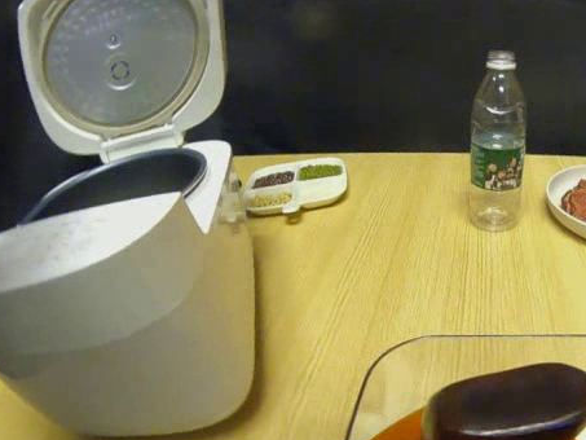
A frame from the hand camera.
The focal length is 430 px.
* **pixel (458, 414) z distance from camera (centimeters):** 6.2
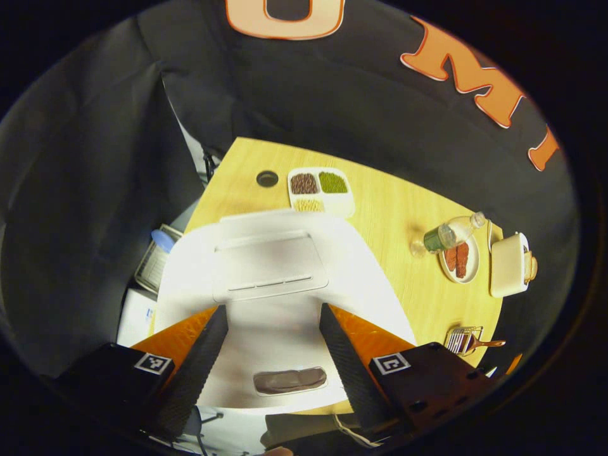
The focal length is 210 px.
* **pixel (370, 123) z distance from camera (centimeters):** 49.0
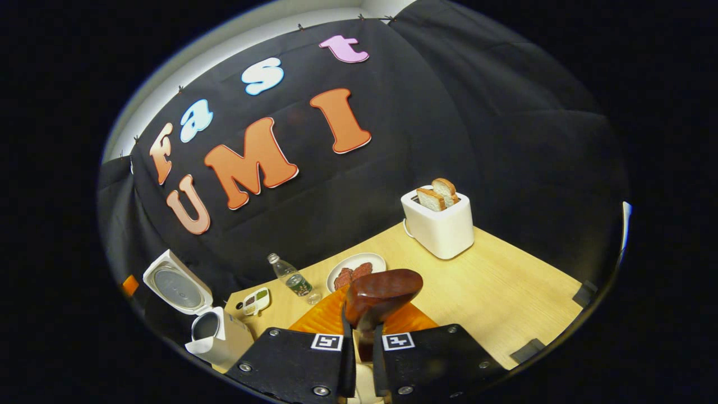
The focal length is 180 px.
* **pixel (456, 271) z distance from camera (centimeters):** 38.2
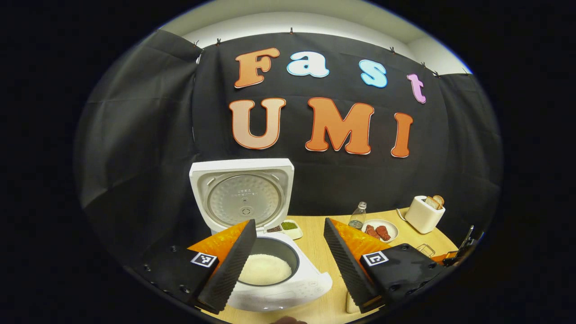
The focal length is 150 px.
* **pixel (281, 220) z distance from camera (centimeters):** 37.3
